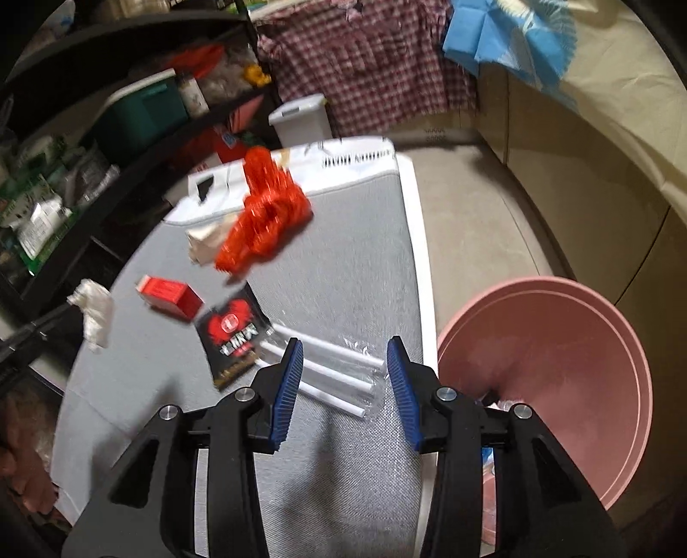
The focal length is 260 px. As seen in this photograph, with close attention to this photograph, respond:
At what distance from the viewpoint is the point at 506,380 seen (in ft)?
1.074

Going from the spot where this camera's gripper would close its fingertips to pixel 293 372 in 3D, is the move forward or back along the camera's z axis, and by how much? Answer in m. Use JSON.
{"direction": "back", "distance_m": 0.029}

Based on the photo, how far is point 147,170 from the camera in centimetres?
38.4

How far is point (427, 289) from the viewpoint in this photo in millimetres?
201

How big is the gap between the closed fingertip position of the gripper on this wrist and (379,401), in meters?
0.044

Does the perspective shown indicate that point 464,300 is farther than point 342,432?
Yes

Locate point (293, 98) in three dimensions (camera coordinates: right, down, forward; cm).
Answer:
(-21.4, -77.9, 91.1)

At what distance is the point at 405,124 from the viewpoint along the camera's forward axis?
0.969 meters

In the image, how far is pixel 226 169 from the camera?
1.427 ft

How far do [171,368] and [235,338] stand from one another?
8.4 cm

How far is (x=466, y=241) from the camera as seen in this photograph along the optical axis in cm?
64.3

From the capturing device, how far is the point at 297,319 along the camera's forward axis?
21.0 cm

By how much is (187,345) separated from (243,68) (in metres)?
1.115

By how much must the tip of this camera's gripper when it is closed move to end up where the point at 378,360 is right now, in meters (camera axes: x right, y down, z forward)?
(0.021, 0.013, 0.030)

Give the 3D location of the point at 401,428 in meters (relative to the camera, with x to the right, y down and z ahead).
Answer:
(0.033, 0.083, 0.131)

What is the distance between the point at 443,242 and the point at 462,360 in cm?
47.1

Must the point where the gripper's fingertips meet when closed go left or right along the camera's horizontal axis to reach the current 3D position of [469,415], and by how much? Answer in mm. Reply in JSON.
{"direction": "right", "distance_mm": 37}

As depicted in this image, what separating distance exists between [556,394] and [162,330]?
1.694 ft

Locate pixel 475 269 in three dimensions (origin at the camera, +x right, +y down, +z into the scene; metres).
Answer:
(0.320, -0.030, 0.583)

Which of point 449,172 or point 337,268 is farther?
point 449,172

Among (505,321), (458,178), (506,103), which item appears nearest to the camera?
(505,321)

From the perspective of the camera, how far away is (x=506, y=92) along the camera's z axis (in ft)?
1.636

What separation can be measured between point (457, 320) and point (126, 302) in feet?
1.415

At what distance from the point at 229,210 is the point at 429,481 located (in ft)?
1.384

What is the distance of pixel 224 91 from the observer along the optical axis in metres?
0.670

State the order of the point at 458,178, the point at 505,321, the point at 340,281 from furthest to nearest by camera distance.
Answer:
the point at 458,178, the point at 505,321, the point at 340,281
